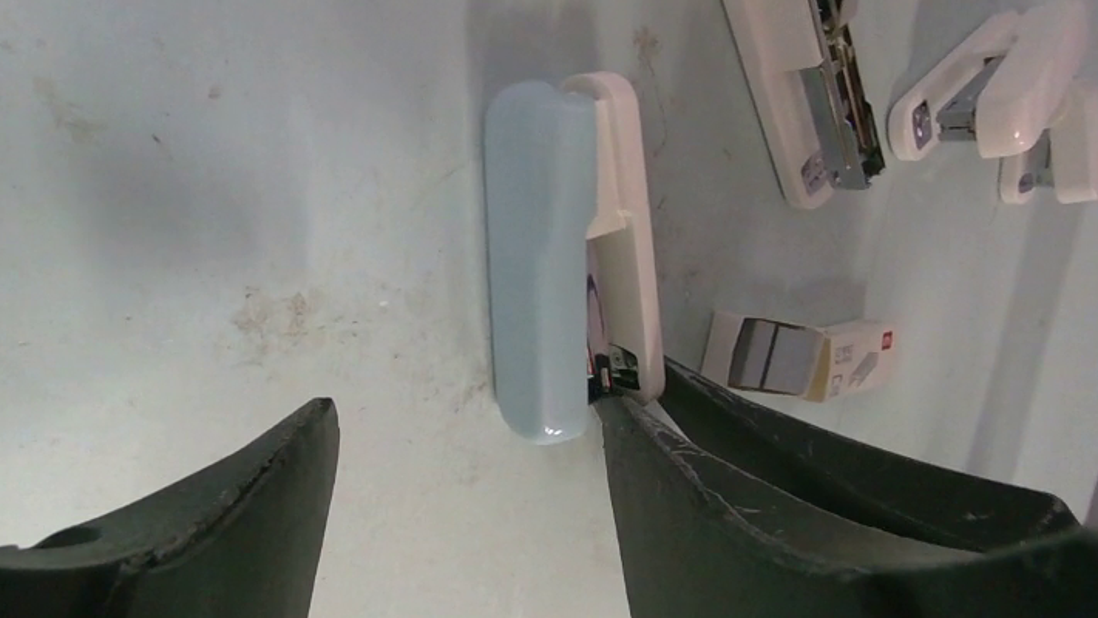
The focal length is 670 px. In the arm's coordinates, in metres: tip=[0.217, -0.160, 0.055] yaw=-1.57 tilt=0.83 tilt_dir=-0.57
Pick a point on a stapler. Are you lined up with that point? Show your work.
Stapler: at (1001, 98)
Going straight down, the gripper lands at: (381, 362)
Error right in the image ≈ 0.250 m
Error up in the image ≈ 0.086 m
Image right, in the arm's axes = (cos(yaw), sin(yaw)) = (cos(-1.57), sin(-1.57)) = (0.001, -1.000)
Image up, in the arm's axes = (-sin(yaw), cos(yaw)) = (1.000, 0.001)
Move = error right · image right + error up · image up = 0.250 · (0.001, -1.000) + 0.086 · (1.000, 0.001) = (0.086, -0.250) m
Goal = tip + move = (0.217, -0.160) + (0.086, -0.250) = (0.303, -0.410) m
Length of the move = √(0.086² + (-0.250)²) = 0.264 m
Lined up (within 0.02 m)? 0.264 ≥ 0.02, so no
